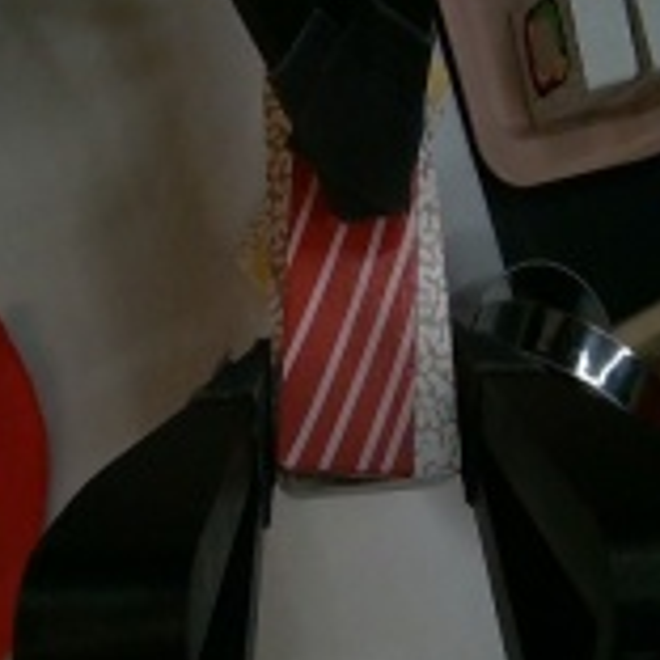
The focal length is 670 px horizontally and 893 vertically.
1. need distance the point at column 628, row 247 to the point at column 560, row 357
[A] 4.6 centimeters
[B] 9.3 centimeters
B
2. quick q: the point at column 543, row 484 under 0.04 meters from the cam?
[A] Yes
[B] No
B
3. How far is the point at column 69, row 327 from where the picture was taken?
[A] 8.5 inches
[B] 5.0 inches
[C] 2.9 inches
A
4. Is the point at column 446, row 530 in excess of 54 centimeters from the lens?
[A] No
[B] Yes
A
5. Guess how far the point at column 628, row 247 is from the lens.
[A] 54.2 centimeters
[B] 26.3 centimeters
B
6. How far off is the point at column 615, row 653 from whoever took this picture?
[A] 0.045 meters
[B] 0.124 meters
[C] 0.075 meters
C
